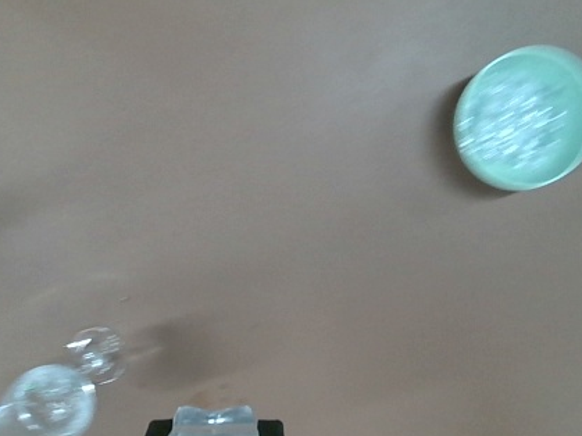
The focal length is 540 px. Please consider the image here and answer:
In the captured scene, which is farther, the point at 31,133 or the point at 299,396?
the point at 299,396

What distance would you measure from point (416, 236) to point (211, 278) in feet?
0.763

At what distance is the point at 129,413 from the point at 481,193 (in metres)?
0.476

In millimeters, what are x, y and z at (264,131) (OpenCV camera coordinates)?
(-30, -93, 591)

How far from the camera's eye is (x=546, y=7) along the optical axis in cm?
59.1

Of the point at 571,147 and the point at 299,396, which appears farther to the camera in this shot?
the point at 299,396

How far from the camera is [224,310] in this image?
0.608 metres

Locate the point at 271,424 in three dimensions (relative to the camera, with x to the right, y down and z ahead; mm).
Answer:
(-6, 59, 150)

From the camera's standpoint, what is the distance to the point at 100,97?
1.906 ft

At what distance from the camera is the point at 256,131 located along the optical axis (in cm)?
59.1

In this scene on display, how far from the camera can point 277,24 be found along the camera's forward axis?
58.1 centimetres

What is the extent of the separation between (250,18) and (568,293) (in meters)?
0.463

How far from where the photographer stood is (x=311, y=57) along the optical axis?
58.6 cm

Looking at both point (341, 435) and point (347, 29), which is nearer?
point (347, 29)

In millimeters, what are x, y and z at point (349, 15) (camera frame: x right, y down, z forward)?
(60, -211, 584)

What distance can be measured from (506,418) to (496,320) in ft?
0.399

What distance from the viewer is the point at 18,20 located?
570mm

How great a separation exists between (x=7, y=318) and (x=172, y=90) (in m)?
0.327

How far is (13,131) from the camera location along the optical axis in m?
0.580

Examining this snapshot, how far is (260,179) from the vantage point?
1.954ft

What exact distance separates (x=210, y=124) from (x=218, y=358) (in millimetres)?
267
